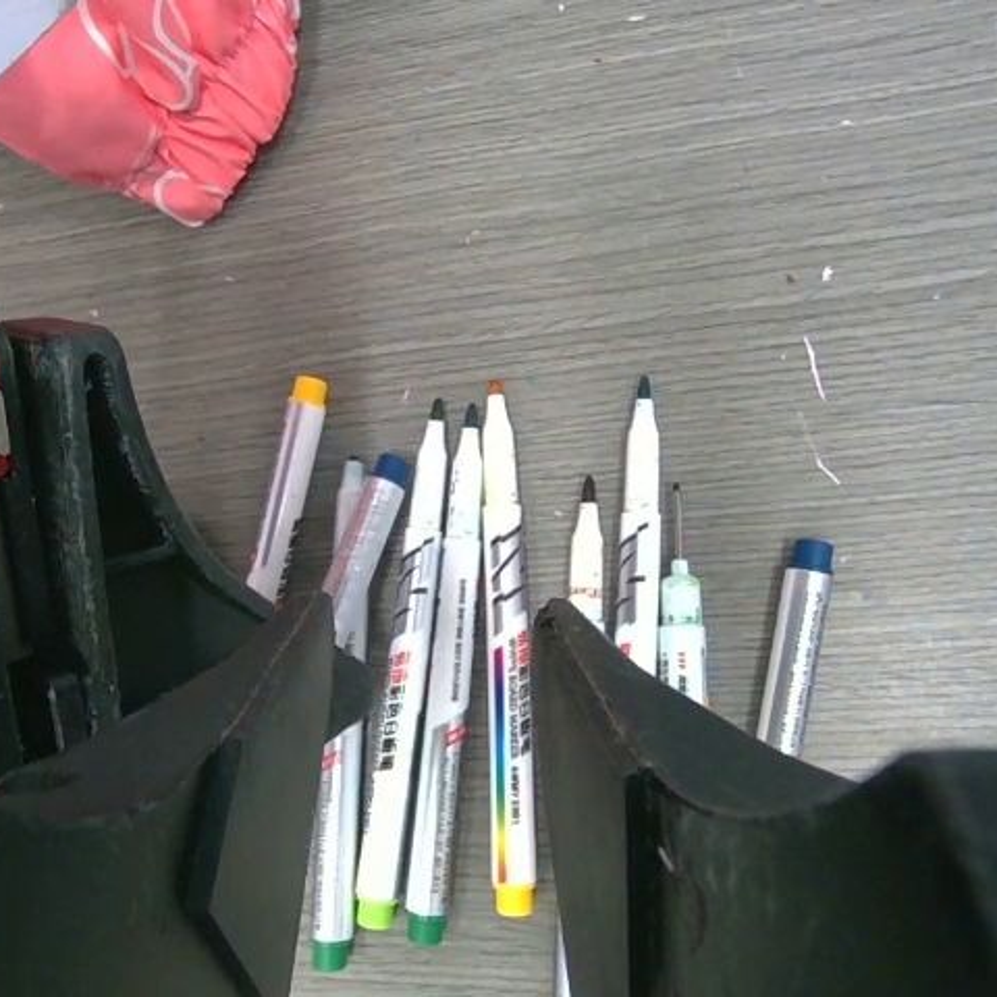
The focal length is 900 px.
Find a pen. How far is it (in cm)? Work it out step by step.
Position in the image: (457, 586)
Endpoints: (422, 944), (477, 407)
Size in pixels = sqrt((477 - 422)^2 + (944 - 407)^2) = 540 px
True size: about 13.5 cm
Depth = focal length * true size / size in pixels = 900 * 13.5 / 540 = 22.5 cm
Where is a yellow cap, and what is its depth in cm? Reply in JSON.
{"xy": [310, 389], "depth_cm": 24.2}
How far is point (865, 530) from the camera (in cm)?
21.6
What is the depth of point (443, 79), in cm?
25.7
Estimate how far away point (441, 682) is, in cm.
22.3
